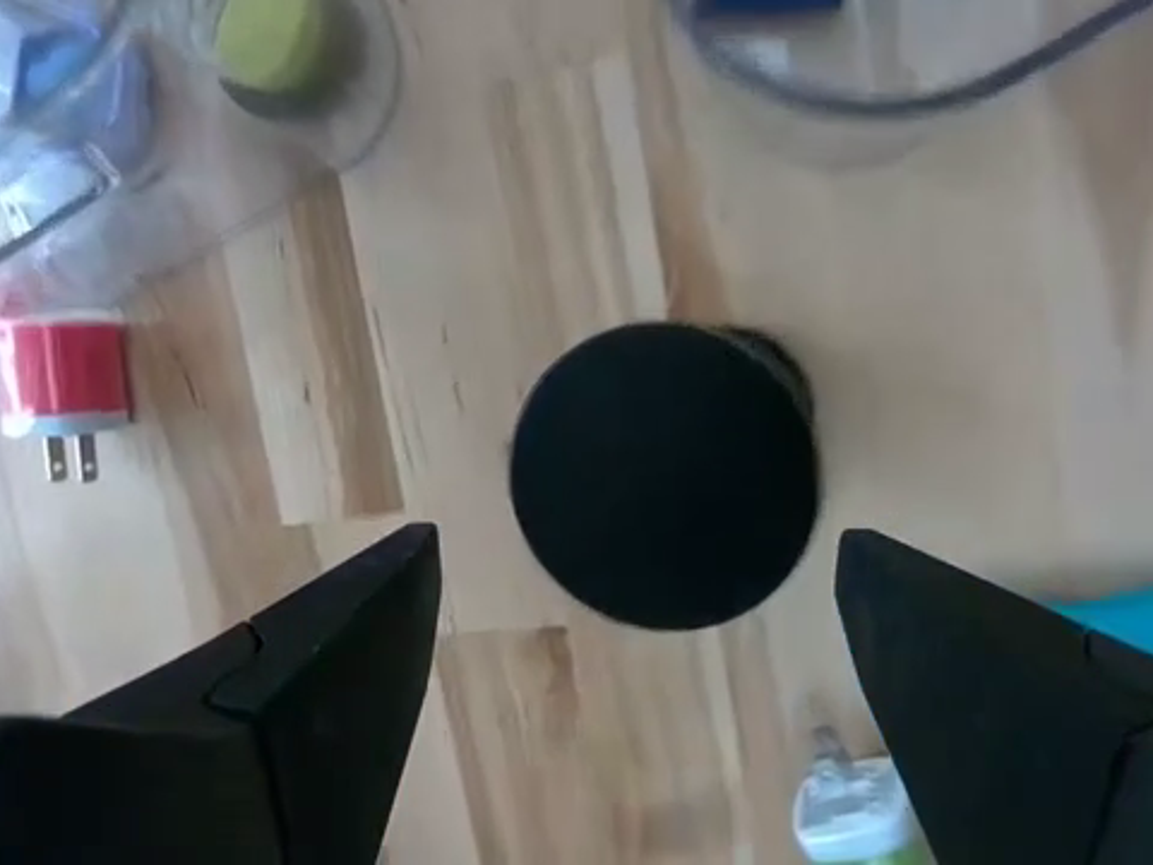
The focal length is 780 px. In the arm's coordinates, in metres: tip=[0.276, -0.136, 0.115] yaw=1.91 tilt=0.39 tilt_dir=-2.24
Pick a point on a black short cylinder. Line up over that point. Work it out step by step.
Black short cylinder: pixel (661, 476)
Going straight down, the gripper lands at: (643, 567)
Error right in the picture ≈ 0.003 m
Error up in the picture ≈ 0.014 m
Picture right, in the arm's axes = (cos(yaw), sin(yaw)) = (cos(1.91), sin(1.91)) = (-0.333, 0.943)
Picture up, in the arm's axes = (-sin(yaw), cos(yaw)) = (-0.943, -0.333)
Move = error right * picture right + error up * picture up = 0.003 * (-0.333, 0.943) + 0.014 * (-0.943, -0.333) = (-0.014, -0.002) m
New position = tip + move = (0.276, -0.136) + (-0.014, -0.002) = (0.262, -0.138) m
Length of the move = sqrt((-0.014)^2 + (-0.002)^2) = 0.014 m
Lined up before moving (within 0.02 m)? 0.014 < 0.02, so yes
